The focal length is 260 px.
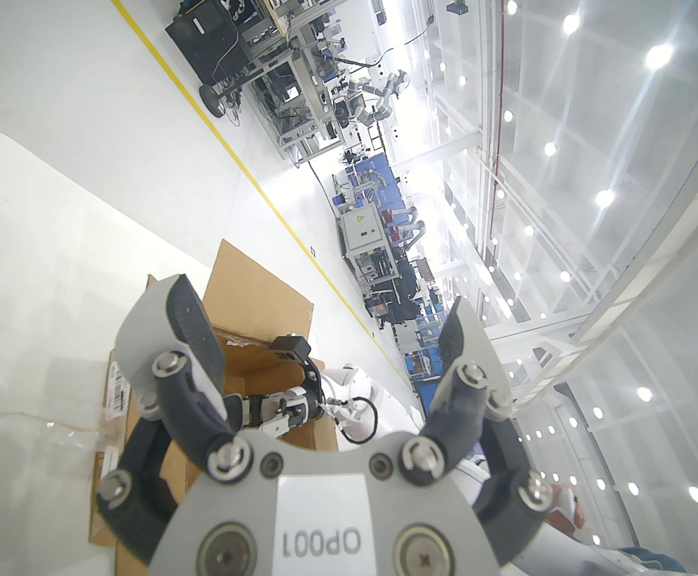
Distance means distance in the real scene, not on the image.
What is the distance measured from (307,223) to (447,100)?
5.064 metres

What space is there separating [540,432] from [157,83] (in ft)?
33.679

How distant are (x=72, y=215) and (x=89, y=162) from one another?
0.959 m

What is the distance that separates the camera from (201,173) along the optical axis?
1.708 m

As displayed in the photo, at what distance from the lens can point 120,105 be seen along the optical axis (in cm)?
122.2

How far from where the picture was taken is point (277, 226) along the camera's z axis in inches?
103.99

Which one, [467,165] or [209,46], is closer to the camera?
[209,46]

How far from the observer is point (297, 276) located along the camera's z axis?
8.933 feet

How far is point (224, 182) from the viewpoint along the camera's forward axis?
194.7 centimetres

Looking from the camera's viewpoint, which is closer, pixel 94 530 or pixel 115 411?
pixel 94 530

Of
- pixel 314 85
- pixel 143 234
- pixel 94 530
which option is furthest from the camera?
pixel 314 85

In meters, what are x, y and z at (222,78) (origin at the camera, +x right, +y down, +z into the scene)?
(-0.880, -1.650, 2.012)

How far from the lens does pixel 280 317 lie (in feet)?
1.637

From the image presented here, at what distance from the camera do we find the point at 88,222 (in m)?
0.396

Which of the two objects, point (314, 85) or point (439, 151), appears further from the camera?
point (439, 151)

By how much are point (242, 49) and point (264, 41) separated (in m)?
0.928

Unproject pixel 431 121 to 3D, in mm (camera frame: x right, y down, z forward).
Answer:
(2396, -3885, 6130)

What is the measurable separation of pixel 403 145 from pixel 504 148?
223.5 centimetres

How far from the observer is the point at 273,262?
230.6cm

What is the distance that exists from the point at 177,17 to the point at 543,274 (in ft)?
22.385

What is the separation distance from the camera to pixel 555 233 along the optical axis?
14.682 ft

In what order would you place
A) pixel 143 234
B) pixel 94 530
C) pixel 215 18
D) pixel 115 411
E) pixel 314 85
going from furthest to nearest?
pixel 314 85
pixel 215 18
pixel 143 234
pixel 115 411
pixel 94 530

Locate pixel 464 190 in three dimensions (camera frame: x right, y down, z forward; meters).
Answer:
(3.246, -2.259, 6.250)
